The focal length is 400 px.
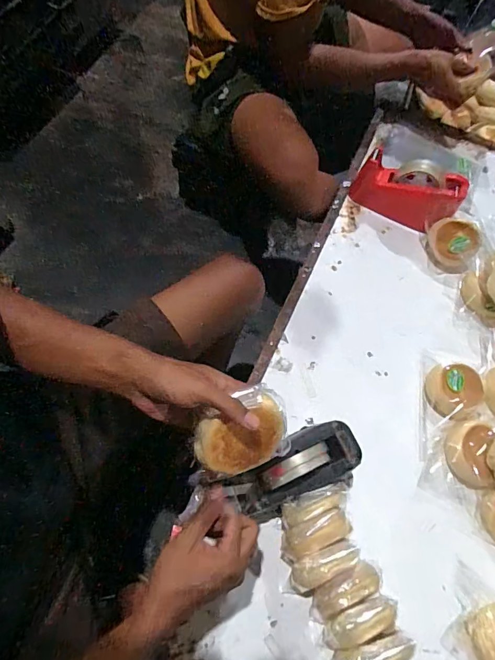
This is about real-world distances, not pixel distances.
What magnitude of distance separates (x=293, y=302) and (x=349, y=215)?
0.234m

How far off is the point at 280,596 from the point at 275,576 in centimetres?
2.5

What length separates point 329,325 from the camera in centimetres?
72.8

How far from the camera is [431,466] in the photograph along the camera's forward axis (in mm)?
619

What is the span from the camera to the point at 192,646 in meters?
0.522

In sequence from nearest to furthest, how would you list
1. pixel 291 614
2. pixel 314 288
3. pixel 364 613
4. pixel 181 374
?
pixel 181 374 → pixel 364 613 → pixel 291 614 → pixel 314 288

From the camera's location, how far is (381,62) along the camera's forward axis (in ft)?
2.708

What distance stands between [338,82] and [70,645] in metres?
1.069

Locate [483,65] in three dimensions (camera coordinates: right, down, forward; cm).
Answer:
(46.3, -51.9, 78.4)

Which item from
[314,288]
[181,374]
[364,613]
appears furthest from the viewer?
[314,288]

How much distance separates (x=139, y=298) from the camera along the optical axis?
1.859 ft

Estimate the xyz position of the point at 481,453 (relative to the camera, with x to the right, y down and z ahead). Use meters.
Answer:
(0.356, 0.188, 0.609)

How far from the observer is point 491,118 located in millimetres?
1060

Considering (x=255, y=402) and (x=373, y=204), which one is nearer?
(x=255, y=402)

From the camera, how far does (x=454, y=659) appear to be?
20.83 inches

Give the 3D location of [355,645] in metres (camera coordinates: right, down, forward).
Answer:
(0.127, 0.371, 0.472)

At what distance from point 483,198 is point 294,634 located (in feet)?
2.828

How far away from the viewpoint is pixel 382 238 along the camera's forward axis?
0.803 m

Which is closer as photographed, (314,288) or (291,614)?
(291,614)

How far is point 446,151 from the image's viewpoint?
885 mm

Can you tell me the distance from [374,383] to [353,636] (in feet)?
1.161

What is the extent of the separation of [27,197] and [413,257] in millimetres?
660

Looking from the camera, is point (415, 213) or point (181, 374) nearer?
point (181, 374)
